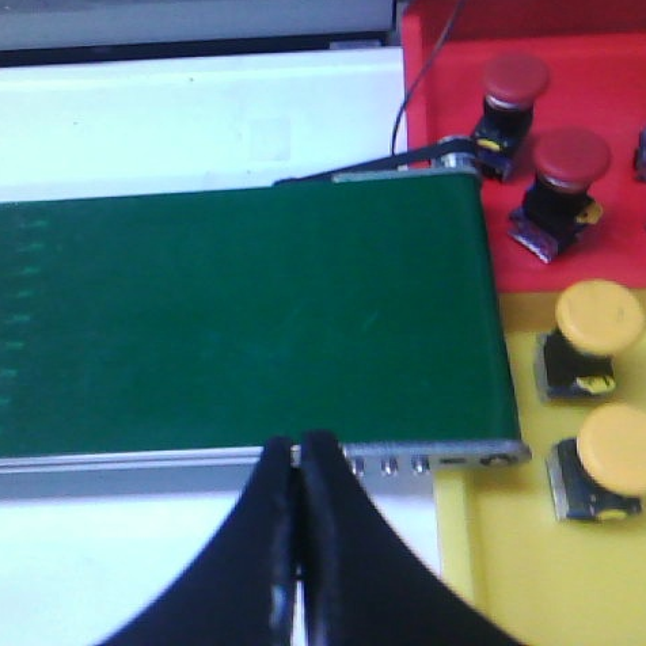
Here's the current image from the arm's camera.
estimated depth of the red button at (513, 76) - 376 millimeters.
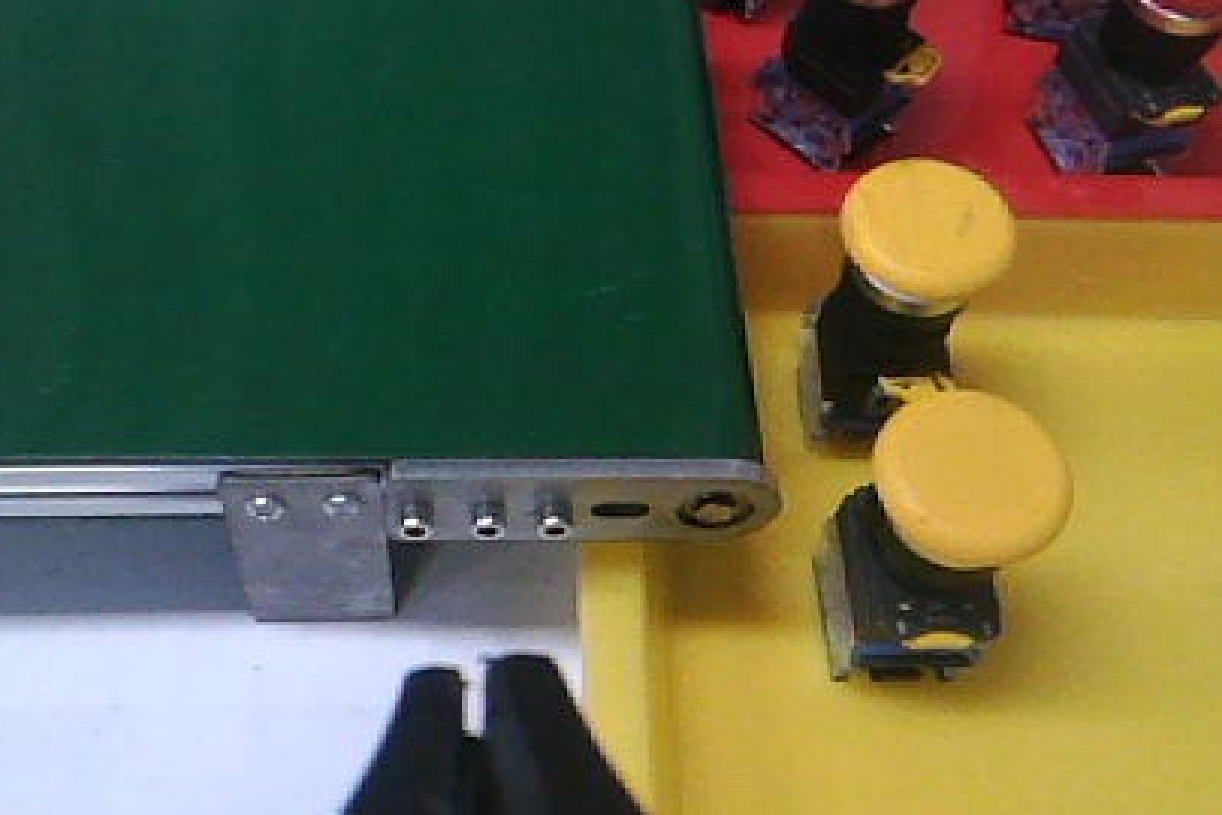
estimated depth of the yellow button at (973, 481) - 287 millimeters.
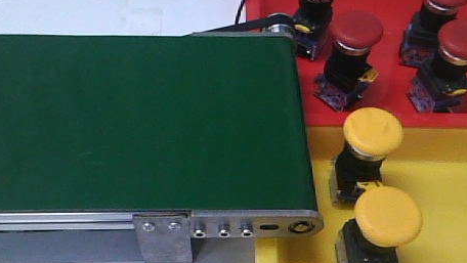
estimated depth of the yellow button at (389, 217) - 287 millimeters.
